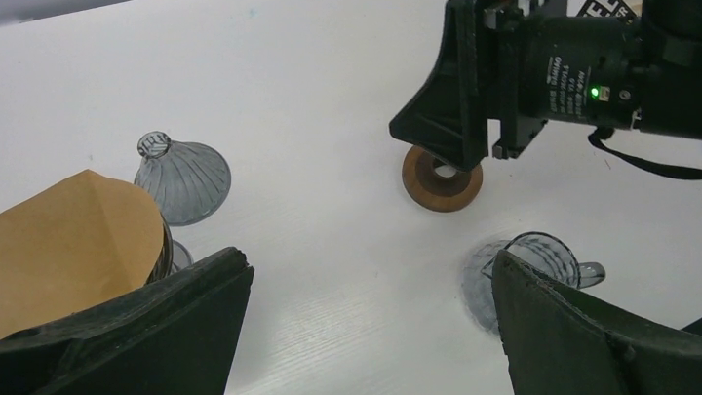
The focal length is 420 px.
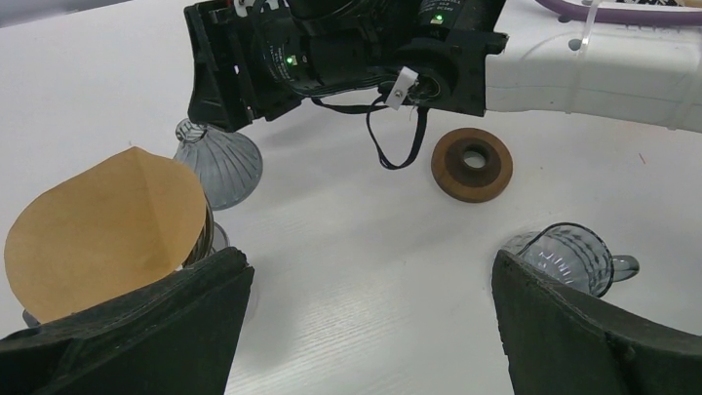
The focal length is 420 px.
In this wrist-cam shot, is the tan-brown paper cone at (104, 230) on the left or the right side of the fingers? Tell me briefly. Left, no doubt.
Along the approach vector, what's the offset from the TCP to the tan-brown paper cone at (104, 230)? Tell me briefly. Approximately 7.6 cm.
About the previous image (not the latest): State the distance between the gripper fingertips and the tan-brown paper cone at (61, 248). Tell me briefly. Around 22.1 cm to the tan-brown paper cone at (61, 248).
